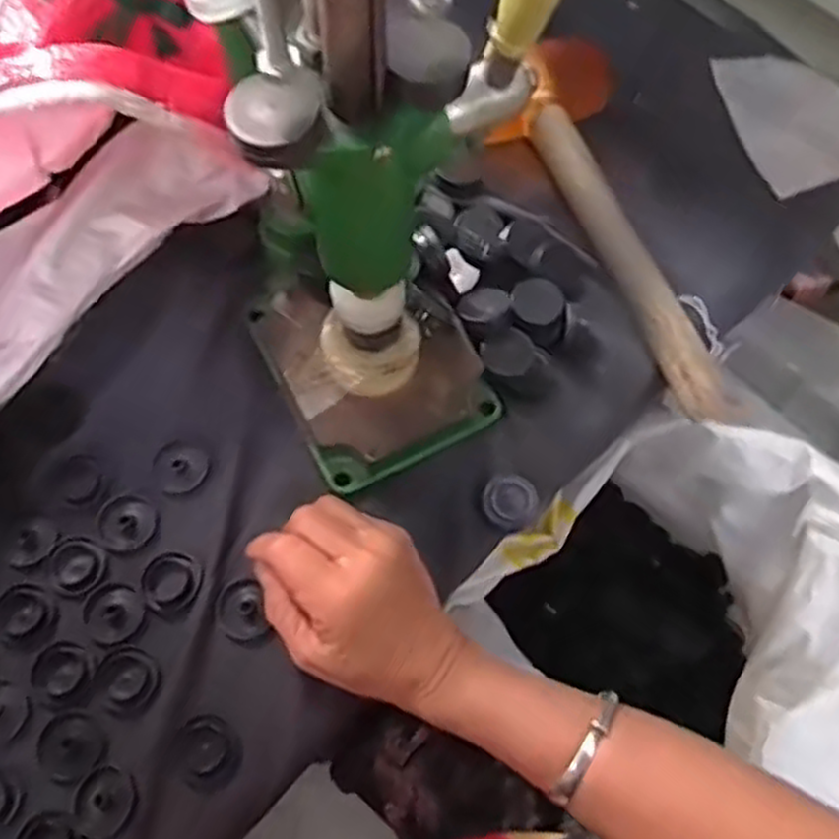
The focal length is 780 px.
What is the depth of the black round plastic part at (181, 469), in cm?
46.3
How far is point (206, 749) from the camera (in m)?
0.40
